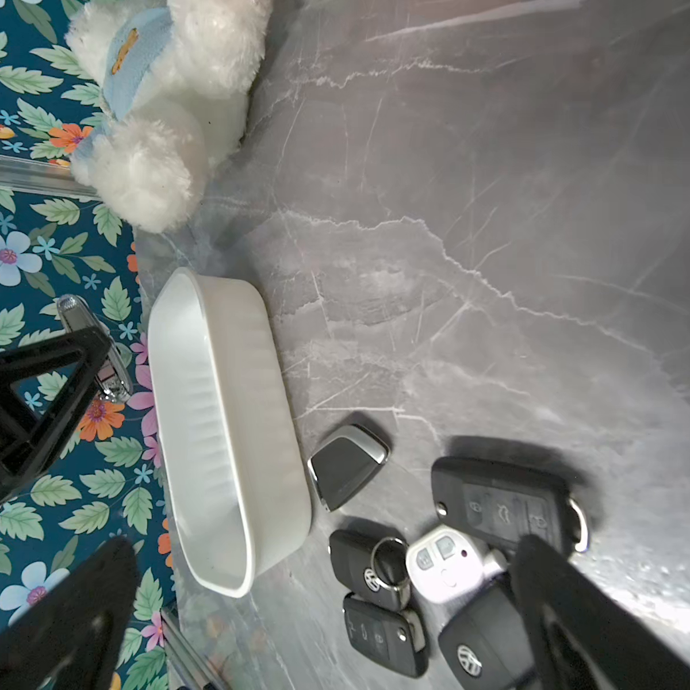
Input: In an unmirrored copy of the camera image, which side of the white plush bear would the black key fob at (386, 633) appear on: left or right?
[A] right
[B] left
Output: A
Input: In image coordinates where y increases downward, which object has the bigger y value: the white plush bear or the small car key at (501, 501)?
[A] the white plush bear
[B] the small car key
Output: B
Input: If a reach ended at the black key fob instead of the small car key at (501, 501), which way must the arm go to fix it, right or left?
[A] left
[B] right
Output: B
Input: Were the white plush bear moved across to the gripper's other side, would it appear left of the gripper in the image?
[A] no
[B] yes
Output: A
